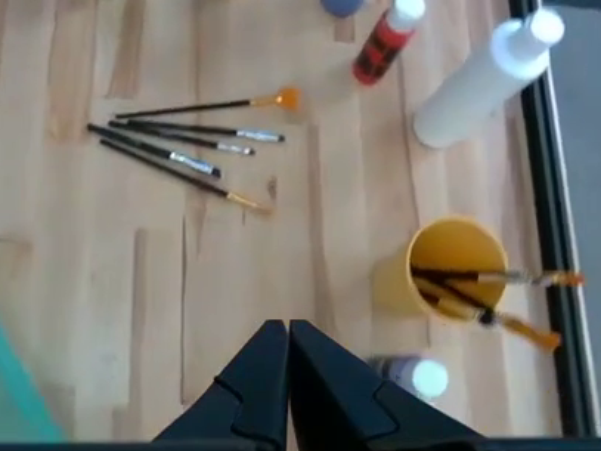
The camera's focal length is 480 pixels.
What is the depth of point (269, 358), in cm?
8.3
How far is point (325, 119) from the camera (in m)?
0.48
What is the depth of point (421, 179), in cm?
48.3
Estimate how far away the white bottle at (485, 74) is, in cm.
37.9
